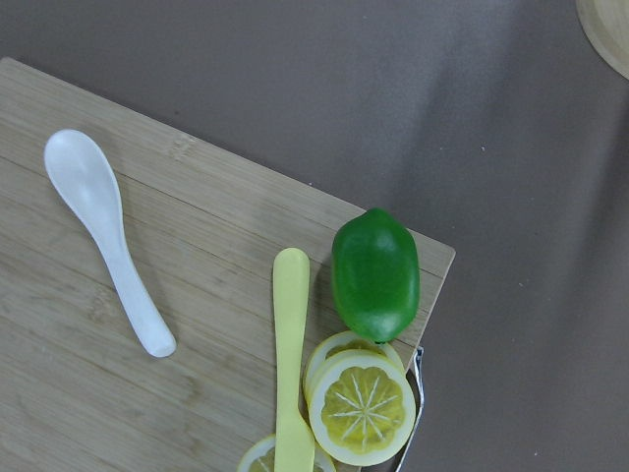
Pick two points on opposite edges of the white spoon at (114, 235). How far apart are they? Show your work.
Real span ≈ 14.7 cm
Edges: (57, 132), (175, 344)
Span in the image = √((175 - 57)² + (344 - 132)²) = 243 px
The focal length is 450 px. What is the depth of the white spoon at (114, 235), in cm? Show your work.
Distance from the camera = focal length · real span / span in the image = 450 · 14.7 / 243 = 27.2 cm
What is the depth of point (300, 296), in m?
0.269
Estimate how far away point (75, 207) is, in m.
0.275
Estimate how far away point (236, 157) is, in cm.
29.1
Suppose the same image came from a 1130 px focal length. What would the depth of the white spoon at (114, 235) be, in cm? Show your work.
Distance from the camera = focal length · real span / span in the image = 1130 · 14.7 / 243 = 68.4 cm
